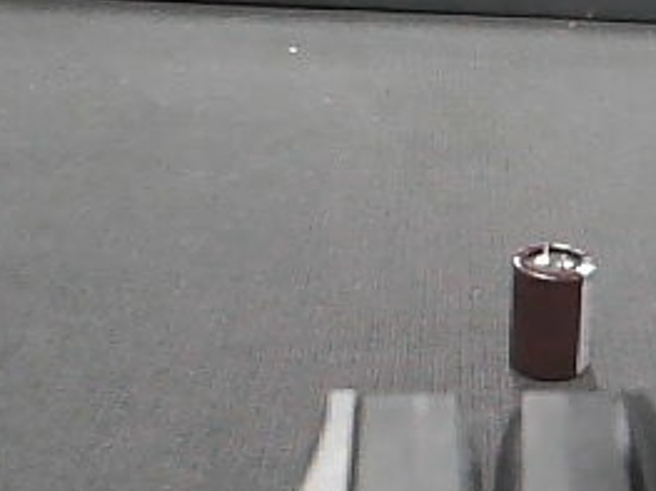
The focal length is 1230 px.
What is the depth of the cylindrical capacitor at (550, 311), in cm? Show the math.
Physical size ≈ 2.5 cm
Endpoints: (512, 310), (582, 313)
Size in the image = √((582 − 512)² + (313 − 310)²) = 70 px
Distance = focal length × physical size ÷ size in the image = 1230 × 2.5 ÷ 70 = 43.9 cm
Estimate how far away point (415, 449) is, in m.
0.10
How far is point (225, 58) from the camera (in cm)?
81.7
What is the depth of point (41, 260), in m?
0.53
